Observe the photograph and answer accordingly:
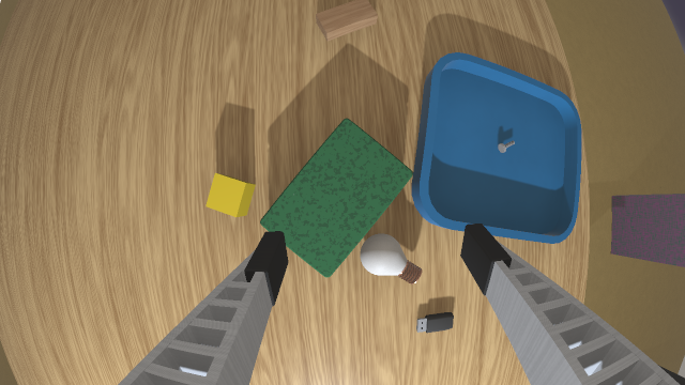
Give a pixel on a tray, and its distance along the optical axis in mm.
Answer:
(475,159), 252 mm

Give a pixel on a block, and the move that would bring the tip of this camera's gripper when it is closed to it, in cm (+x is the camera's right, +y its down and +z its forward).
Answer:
(230, 195), offset (-10.6, -2.2, 9.4)

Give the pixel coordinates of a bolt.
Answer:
(504, 147)

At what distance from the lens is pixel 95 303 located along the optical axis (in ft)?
0.781

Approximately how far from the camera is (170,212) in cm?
24.5

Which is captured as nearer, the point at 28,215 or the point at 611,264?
the point at 28,215

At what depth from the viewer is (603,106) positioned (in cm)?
120.0

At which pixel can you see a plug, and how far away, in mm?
(435, 322), 241 mm

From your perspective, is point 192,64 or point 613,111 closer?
point 192,64

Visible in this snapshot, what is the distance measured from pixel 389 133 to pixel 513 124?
0.137m

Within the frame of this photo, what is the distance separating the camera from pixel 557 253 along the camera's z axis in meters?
0.257

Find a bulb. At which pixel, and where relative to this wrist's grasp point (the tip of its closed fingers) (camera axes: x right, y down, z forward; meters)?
(387, 259), offset (0.020, 0.028, 0.091)

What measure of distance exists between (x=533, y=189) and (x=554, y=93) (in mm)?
110

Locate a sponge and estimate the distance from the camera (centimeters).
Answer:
(337, 197), 21.5 centimeters

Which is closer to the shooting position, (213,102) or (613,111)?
(213,102)

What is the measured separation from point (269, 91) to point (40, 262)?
1.382 ft

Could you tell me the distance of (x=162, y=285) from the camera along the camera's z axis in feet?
0.796

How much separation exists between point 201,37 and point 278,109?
130 mm

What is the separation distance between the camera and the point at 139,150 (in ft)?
0.803

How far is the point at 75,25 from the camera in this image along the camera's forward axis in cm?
24.3

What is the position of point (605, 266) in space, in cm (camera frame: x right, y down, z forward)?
(162.2, 45.9, 117.7)

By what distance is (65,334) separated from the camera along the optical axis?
9.19 inches

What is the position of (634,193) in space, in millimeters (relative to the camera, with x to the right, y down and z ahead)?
(1980, 4, 1198)
